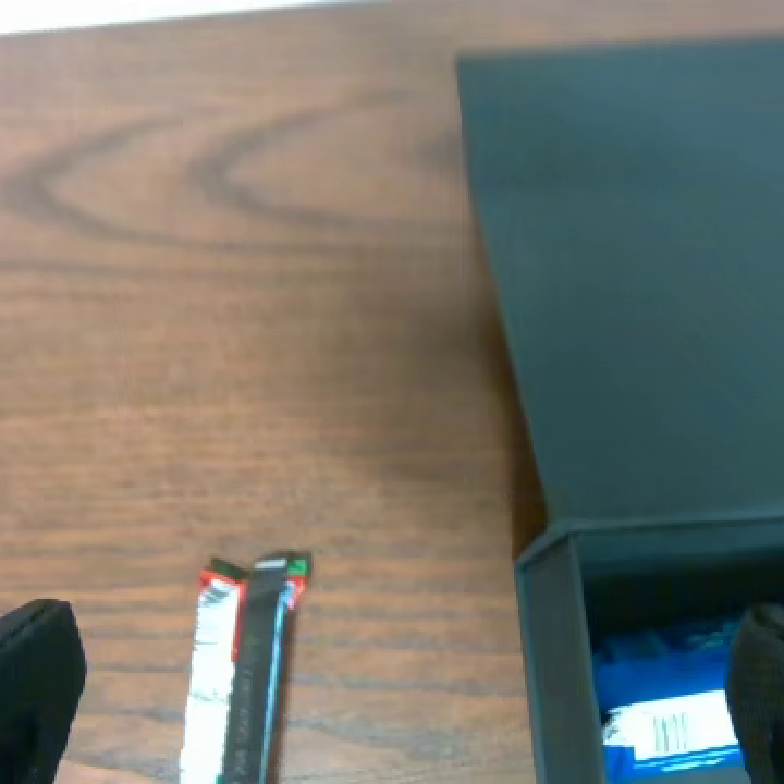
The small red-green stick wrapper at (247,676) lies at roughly 0.24 m from the camera.
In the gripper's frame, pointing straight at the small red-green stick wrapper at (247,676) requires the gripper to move down.
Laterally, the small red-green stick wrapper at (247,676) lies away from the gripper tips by 0.05 m to the left.
